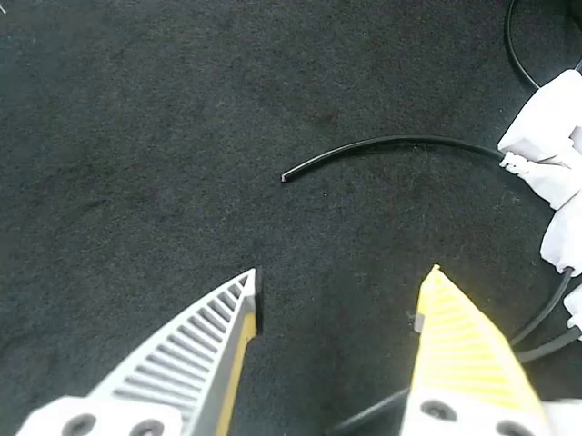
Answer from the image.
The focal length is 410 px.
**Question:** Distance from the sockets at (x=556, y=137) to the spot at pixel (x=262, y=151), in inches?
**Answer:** Approximately 6.0 in

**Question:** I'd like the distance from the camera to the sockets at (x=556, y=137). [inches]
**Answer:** Approximately 8.4 in

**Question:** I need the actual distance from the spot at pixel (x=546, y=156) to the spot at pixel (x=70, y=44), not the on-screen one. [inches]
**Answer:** Approximately 10.6 in

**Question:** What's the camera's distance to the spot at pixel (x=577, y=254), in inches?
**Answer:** Approximately 7.7 in

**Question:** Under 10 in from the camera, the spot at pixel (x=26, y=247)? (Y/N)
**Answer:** Y

